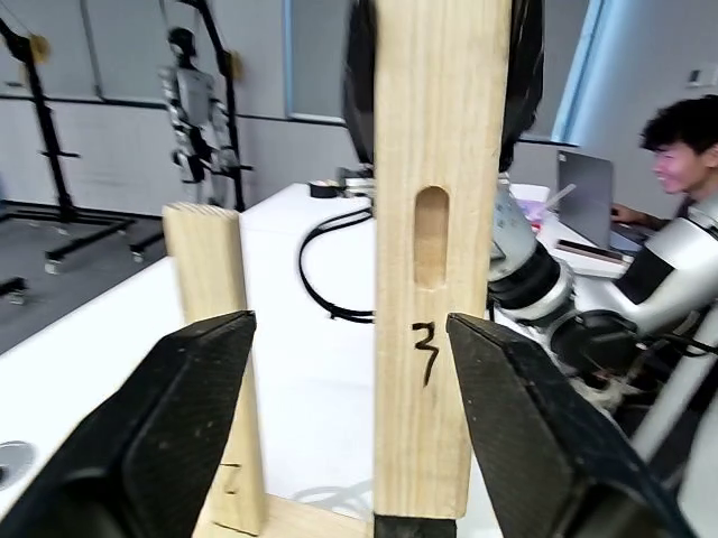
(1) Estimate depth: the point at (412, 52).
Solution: 0.12 m
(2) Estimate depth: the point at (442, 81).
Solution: 0.12 m
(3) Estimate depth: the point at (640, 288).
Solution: 0.30 m
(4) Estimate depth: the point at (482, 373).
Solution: 0.08 m
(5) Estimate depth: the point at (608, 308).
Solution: 0.30 m
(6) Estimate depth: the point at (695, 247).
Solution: 0.28 m
